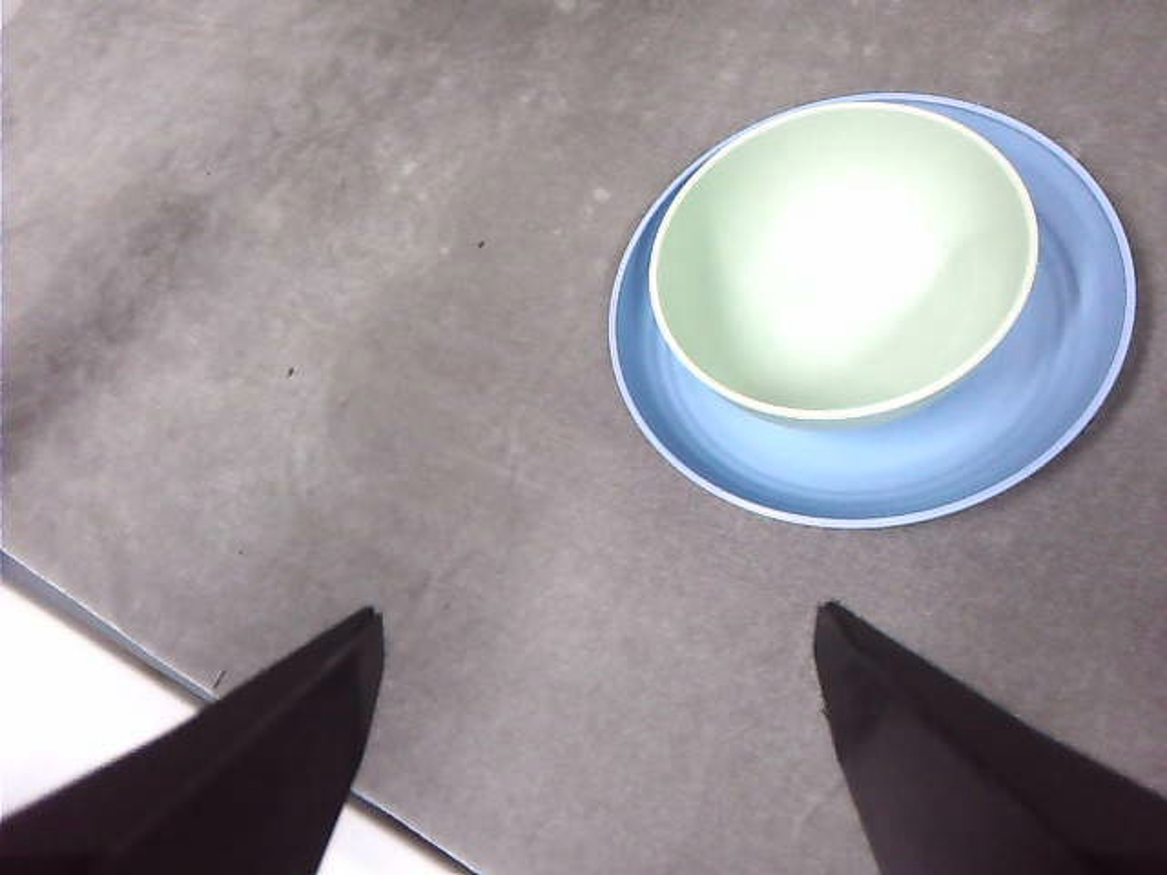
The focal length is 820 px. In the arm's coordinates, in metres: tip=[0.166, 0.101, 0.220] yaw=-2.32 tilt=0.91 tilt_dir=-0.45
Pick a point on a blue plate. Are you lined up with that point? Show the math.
Blue plate: at (961, 447)
Spot straight below the gripper: (795, 770)
Gap right in the image ~ 0.075 m
Gap up in the image ~ 0.111 m
Image right, in the arm's axes = (cos(yaw), sin(yaw)) = (cos(-2.32), sin(-2.32)) = (-0.681, -0.732)
Image up, in the arm's axes = (-sin(yaw), cos(yaw)) = (0.732, -0.681)
Move = gap right * image right + gap up * image up = 0.075 * (-0.681, -0.732) + 0.111 * (0.732, -0.681) = (0.030, -0.130) m
Target = tip + move = (0.166, 0.101) + (0.030, -0.130) = (0.196, -0.029) m
Distance to move = sqrt(0.030**2 + (-0.130)**2) = 0.133 m
Lined up (within 0.02 m)? 0.133 >= 0.02, so no
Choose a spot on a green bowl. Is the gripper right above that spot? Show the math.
Green bowl: at (845, 259)
Spot straight below the gripper: (795, 770)
Gap right in the image ~ 0.045 m
Gap up in the image ~ 0.207 m
Image right, in the arm's axes = (cos(yaw), sin(yaw)) = (cos(-2.32), sin(-2.32)) = (-0.681, -0.732)
Image up, in the arm's axes = (-sin(yaw), cos(yaw)) = (0.732, -0.681)
Move = gap right * image right + gap up * image up = 0.045 * (-0.681, -0.732) + 0.207 * (0.732, -0.681) = (0.121, -0.174) m
Target = tip + move = (0.166, 0.101) + (0.121, -0.174) = (0.287, -0.073) m
Distance to move = sqrt(0.121**2 + (-0.174)**2) = 0.212 m
Lined up (within 0.02 m)? 0.212 >= 0.02, so no
